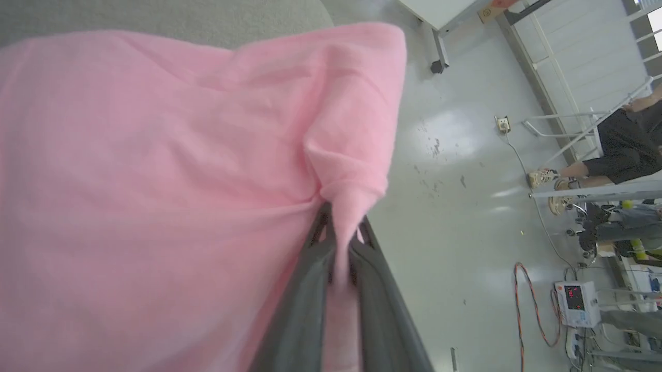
(1) How much more remote from the camera is the spot at (432, 97) than the spot at (415, 261)?
Solution: Around 15.0 inches.
(2) Find which of the spot at (566, 298) and the spot at (436, 180) lies farther from the camera.
Solution: The spot at (566, 298).
(3) Which has more distance from the camera: the spot at (439, 332) or the spot at (136, 18)?
Solution: The spot at (439, 332).
